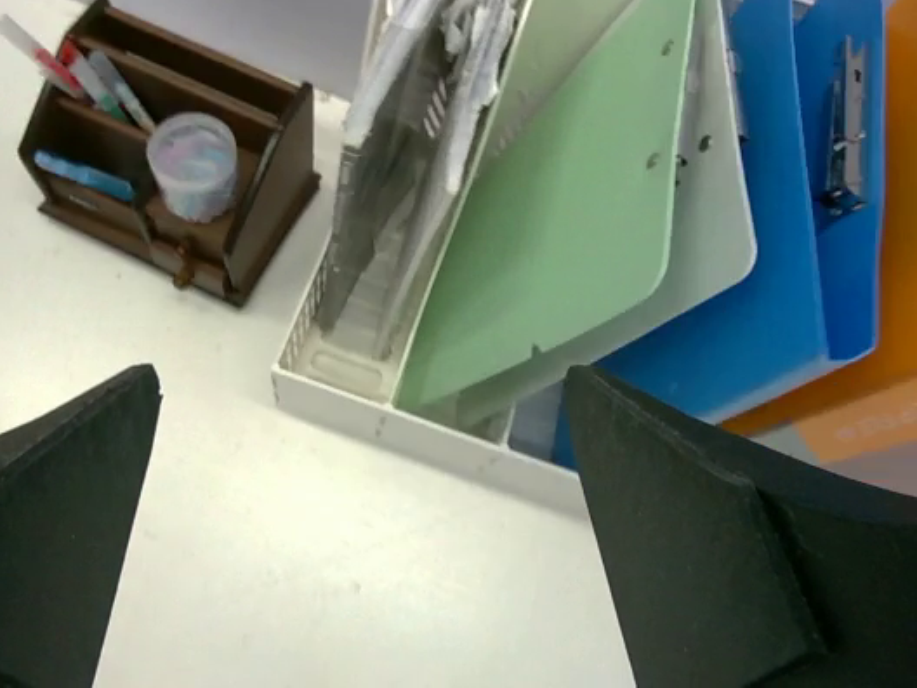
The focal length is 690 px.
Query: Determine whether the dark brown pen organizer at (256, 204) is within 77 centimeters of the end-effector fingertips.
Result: yes
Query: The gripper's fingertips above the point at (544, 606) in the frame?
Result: Yes.
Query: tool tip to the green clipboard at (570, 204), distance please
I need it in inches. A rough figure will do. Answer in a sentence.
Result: The separation between the fingertips and the green clipboard at (570, 204) measures 10 inches.
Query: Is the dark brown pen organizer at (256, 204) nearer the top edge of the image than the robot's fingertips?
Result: Yes.
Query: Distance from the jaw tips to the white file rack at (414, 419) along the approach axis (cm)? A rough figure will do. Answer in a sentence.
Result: Measured along the approach axis, the fingertips are short of the white file rack at (414, 419) by 15 centimeters.
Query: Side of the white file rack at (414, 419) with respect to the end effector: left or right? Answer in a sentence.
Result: In the photo, the white file rack at (414, 419) is found to the right of the gripper.
